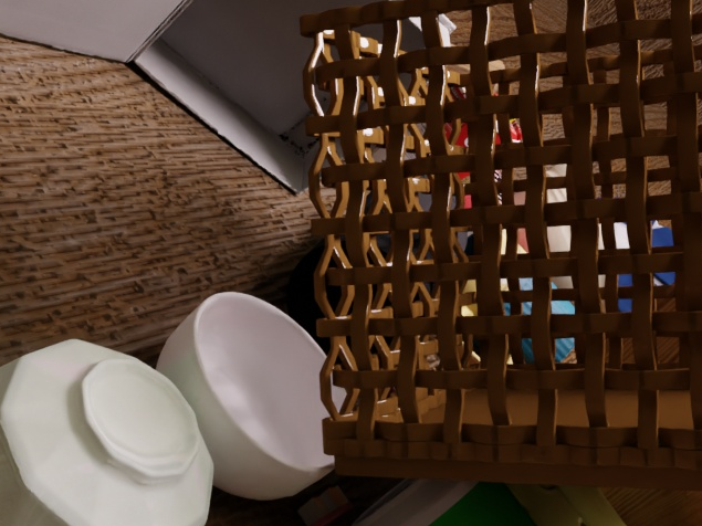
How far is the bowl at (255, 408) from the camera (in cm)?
50.8
